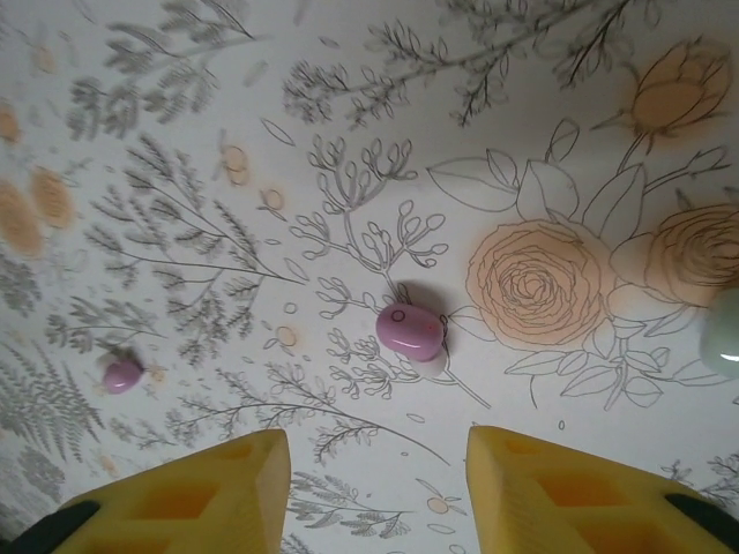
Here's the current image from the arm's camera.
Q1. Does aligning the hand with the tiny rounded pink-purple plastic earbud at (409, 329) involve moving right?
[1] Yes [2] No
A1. [1] Yes

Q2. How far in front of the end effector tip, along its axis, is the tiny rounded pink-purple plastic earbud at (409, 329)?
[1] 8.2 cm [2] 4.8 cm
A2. [2] 4.8 cm

